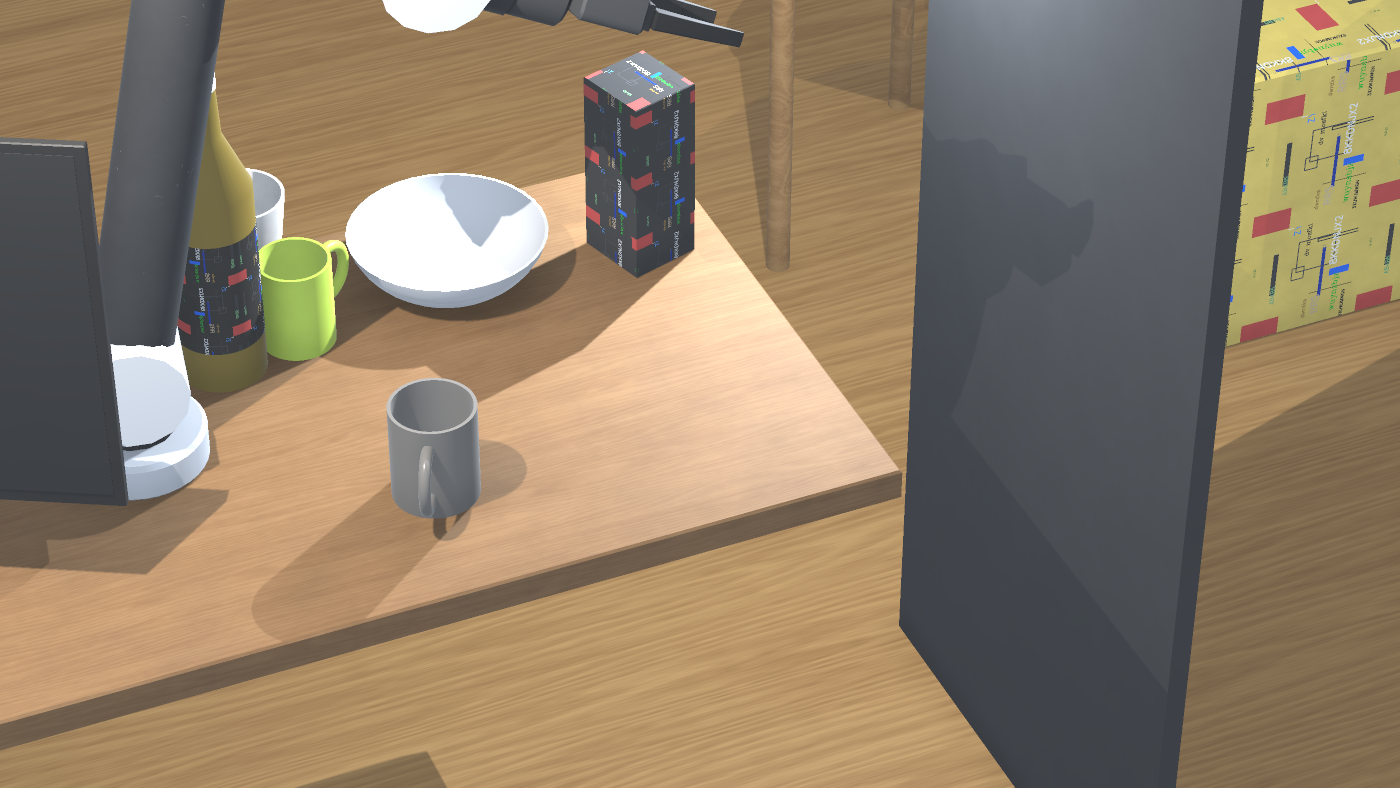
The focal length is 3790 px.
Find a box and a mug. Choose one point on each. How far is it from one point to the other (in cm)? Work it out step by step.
Box: pixel (639, 163), depth: about 326.8 cm
Mug: pixel (301, 295), depth: about 320.4 cm
Difference across the image: about 30.7 cm
Depth difference = 326.8 - 320.4 = 6.4 cm
Total distance = sqrt(difference across the image^2 + depth difference^2) = sqrt(30.7^2 + 6.4^2) = 31.4 cm
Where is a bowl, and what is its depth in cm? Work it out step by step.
Position in the image: (447, 238)
Opposite edges: (346, 240), (546, 240)
Size in the image = 546 - 346 = 200 px
Physical size: about 17.5 cm
Depth = focal length * physical size / size in the image = 3790 * 17.5 / 200 = 331.6 cm
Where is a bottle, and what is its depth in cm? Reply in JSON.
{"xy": [222, 274], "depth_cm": 313.7}
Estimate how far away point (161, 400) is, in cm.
305.0
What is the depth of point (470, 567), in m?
3.033
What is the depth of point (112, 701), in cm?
292.3
